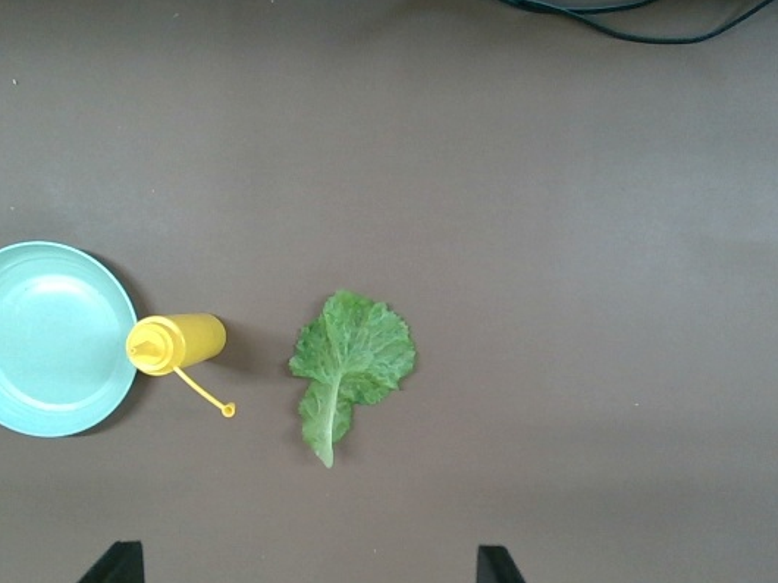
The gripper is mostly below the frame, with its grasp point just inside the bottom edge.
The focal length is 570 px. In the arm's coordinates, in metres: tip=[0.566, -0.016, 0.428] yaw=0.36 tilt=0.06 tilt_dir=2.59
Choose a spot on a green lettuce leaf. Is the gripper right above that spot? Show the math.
Green lettuce leaf: at (354, 353)
Spot straight below the gripper: (352, 381)
Gap right in the picture ≈ 0.002 m
Gap up in the picture ≈ 0.029 m
Picture right, in the arm's axes = (cos(yaw), sin(yaw)) = (cos(0.36), sin(0.36)) = (0.936, 0.352)
Picture up, in the arm's axes = (-sin(yaw), cos(yaw)) = (-0.352, 0.936)
Move = gap right · picture right + gap up · picture up = 0.002 · (0.936, 0.352) + 0.029 · (-0.352, 0.936) = (-0.008, 0.028) m
New position = tip + move = (0.566, -0.016) + (-0.008, 0.028) = (0.558, 0.012) m
Distance to move = √((-0.008)² + 0.028²) = 0.029 m
Lined up (within 0.02 m)? 0.029 ≥ 0.02, so no
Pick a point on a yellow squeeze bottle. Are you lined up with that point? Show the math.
Yellow squeeze bottle: at (165, 342)
Spot straight below the gripper: (352, 381)
Gap right in the picture ≈ -0.141 m
Gap up in the picture ≈ 0.049 m
Picture right, in the arm's axes = (cos(yaw), sin(yaw)) = (cos(0.36), sin(0.36)) = (0.936, 0.352)
Picture up, in the arm's axes = (-sin(yaw), cos(yaw)) = (-0.352, 0.936)
Move = gap right · picture right + gap up · picture up = -0.141 · (0.936, 0.352) + 0.049 · (-0.352, 0.936) = (-0.149, -0.004) m
New position = tip + move = (0.566, -0.016) + (-0.149, -0.004) = (0.417, -0.020) m
Distance to move = √((-0.149)² + (-0.004)²) = 0.149 m
Lined up (within 0.02 m)? 0.149 ≥ 0.02, so no
